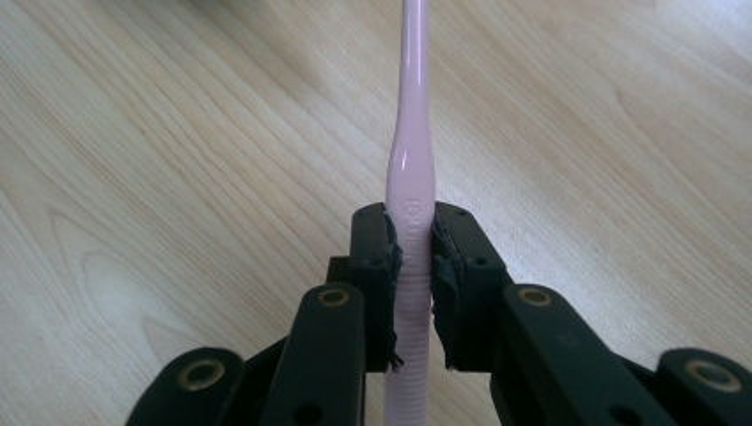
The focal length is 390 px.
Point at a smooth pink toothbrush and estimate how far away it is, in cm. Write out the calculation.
Pixel: (410, 178)
Edge pixels: (389, 213), (433, 213)
Size in pixels = 433 - 389 = 44 px
Actual size ≈ 1.1 cm
Depth = focal length * actual size / size in pixels = 390 * 1.1 / 44 = 9.8 cm
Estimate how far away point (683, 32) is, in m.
0.190
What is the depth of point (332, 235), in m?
0.178
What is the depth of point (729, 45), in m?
0.188
